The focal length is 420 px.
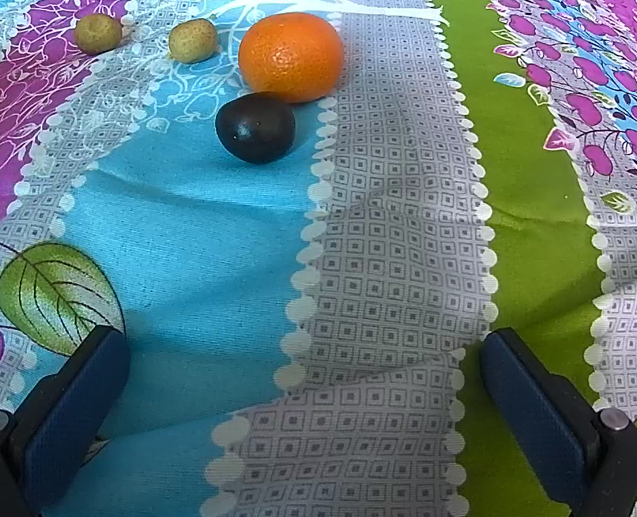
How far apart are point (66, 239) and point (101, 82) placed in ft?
0.285

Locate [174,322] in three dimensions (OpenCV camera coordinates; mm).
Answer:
(-39, 18, 108)

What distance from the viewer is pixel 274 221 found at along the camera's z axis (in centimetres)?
12.6

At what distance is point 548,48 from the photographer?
19.2 cm

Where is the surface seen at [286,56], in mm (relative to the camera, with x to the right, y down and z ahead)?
(-12, -74, 140)

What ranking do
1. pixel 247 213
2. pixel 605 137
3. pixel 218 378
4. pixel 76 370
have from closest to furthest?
pixel 76 370 < pixel 218 378 < pixel 247 213 < pixel 605 137

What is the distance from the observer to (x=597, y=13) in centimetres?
23.6

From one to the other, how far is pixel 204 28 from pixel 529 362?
17.9cm

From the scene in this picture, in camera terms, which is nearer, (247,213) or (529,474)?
(529,474)

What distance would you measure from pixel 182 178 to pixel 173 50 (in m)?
0.075

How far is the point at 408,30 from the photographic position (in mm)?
188

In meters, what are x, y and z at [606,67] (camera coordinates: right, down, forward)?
(0.177, -0.110, 0.190)

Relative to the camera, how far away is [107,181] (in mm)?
130

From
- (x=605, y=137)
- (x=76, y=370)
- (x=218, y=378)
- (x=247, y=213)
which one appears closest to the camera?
(x=76, y=370)

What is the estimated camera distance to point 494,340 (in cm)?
9.9

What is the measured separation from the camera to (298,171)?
136 millimetres

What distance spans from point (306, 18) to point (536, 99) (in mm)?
111

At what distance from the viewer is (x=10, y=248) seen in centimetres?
10.6

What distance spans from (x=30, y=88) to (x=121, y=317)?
137mm

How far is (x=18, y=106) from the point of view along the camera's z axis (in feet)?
0.488

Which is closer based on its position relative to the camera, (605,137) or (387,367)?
(387,367)

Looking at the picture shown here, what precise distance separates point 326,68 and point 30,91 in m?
0.143
